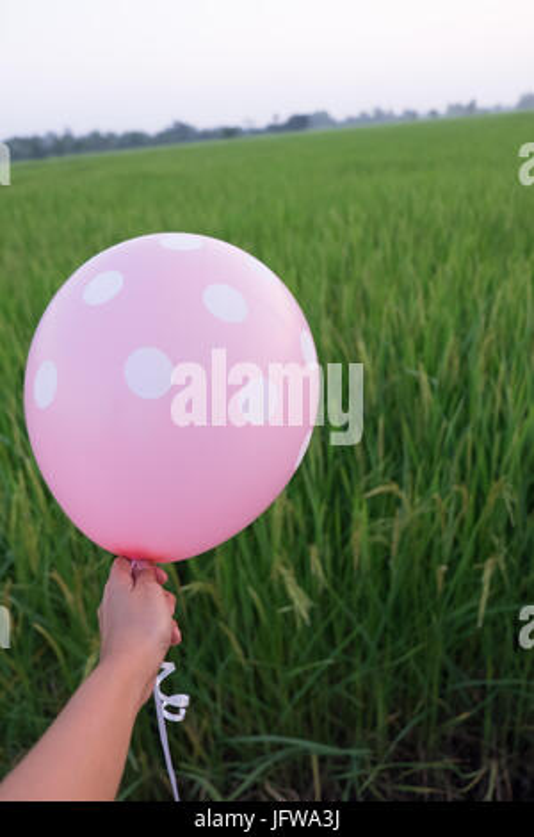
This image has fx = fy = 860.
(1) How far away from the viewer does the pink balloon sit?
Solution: 0.736 meters
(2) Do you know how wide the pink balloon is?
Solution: 0.258 meters
